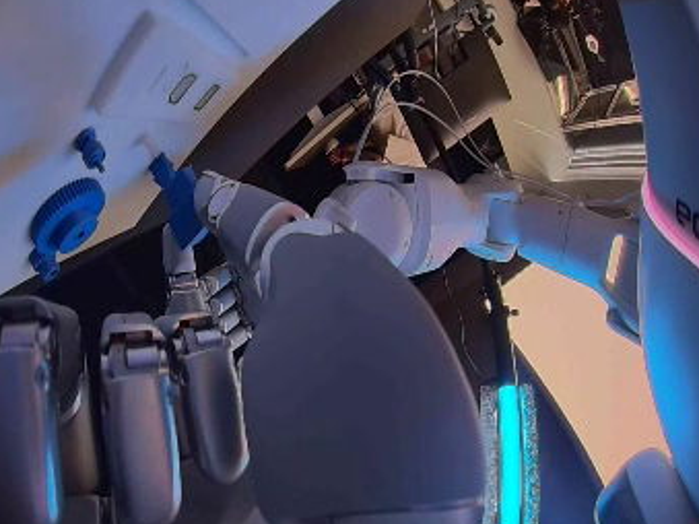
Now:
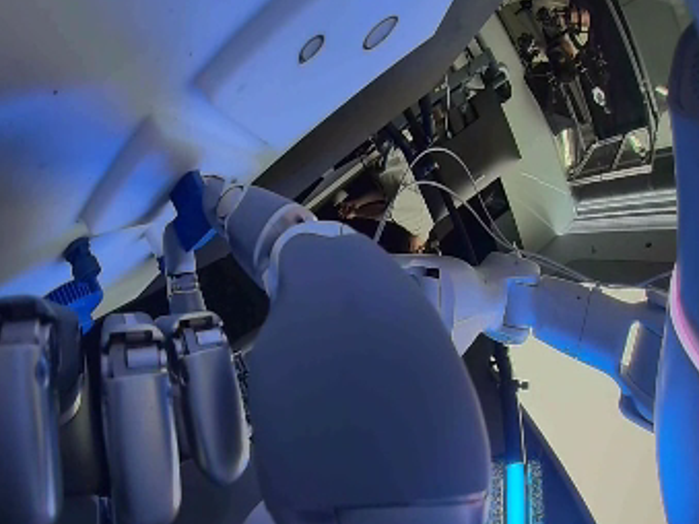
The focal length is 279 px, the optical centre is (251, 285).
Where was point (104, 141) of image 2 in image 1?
[111, 31]
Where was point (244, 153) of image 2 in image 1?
[227, 64]
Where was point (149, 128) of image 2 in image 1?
[145, 22]
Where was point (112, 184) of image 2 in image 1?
[116, 71]
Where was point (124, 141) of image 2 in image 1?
[126, 33]
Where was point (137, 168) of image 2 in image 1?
[136, 54]
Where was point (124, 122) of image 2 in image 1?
[127, 16]
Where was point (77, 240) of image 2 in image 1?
[85, 130]
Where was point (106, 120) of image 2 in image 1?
[114, 12]
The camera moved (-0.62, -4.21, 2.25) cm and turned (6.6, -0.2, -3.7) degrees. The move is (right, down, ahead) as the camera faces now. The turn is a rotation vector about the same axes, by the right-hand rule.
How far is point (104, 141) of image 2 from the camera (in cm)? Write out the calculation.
Match in image 1: (111, 31)
Lens distortion: too large to triangulate
Depth ~ 7.8 cm
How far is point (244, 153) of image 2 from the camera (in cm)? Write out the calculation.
Match in image 1: (227, 64)
Lens distortion: too large to triangulate
Depth ~ 15.5 cm
